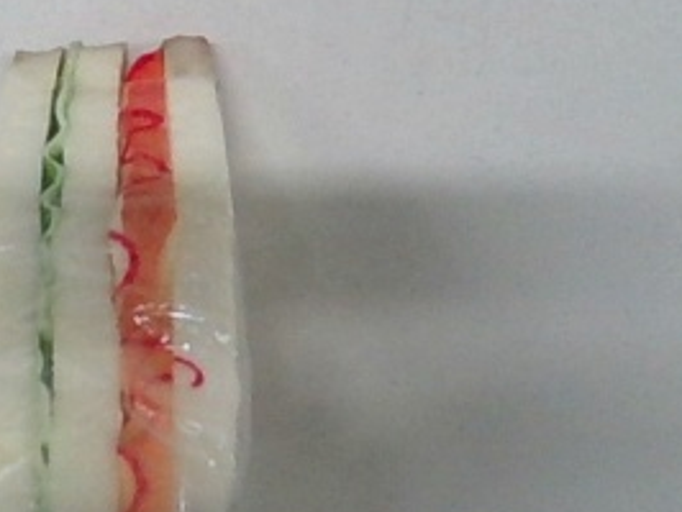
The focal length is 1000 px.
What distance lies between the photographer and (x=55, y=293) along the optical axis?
0.589ft

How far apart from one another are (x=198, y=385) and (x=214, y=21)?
9.6 centimetres

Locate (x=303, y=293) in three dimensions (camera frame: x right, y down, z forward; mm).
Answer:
(-10, 9, 248)

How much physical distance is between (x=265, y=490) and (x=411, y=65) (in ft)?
0.370

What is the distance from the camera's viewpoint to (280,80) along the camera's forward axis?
236mm

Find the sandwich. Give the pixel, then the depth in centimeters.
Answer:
[103, 410], 16.7 centimeters

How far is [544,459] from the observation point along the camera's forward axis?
0.891 feet

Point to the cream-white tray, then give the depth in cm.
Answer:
(596, 116), 25.5 cm

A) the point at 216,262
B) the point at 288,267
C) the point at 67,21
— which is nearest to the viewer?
the point at 216,262

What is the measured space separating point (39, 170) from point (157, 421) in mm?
63

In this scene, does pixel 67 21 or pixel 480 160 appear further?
pixel 480 160

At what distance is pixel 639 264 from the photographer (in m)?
0.265

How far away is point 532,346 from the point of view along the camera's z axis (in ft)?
0.866

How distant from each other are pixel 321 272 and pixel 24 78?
8.6cm

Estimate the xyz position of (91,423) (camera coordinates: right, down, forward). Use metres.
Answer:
(-0.042, 0.028, 0.165)

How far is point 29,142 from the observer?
0.671 ft

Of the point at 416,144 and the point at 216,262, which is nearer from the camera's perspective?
the point at 216,262

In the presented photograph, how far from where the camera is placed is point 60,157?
0.663 ft

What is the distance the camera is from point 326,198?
0.245m
